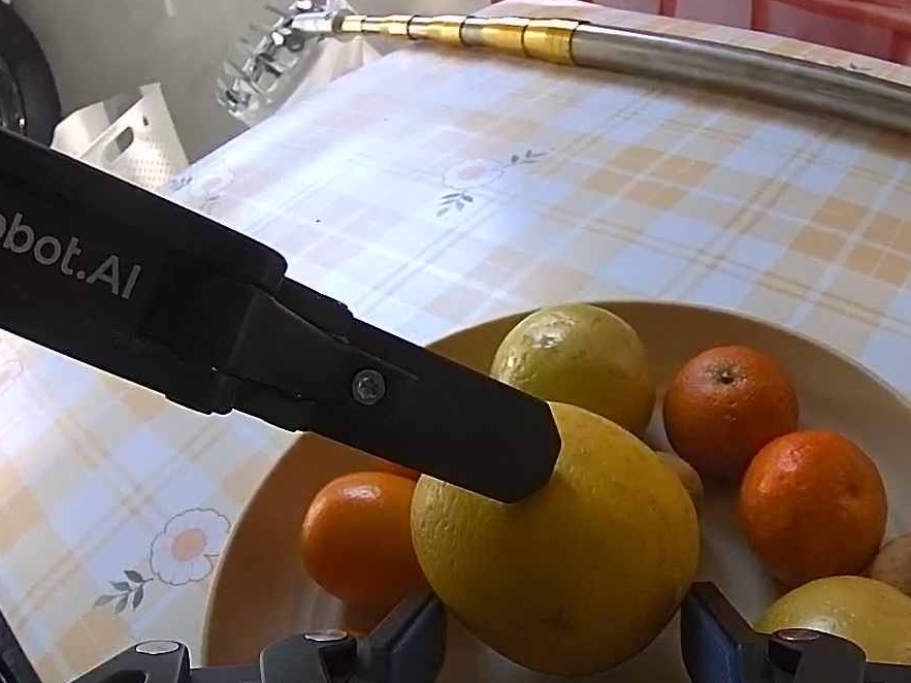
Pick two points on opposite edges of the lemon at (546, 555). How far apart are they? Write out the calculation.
Actual size ≈ 4.6 cm
Edge pixels: (450, 610), (679, 481)
Size in pixels = √((679 - 450)² + (610 - 481)²) = 263 px
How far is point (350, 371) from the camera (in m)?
0.105
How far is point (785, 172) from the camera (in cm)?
34.2
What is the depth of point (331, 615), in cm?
19.5
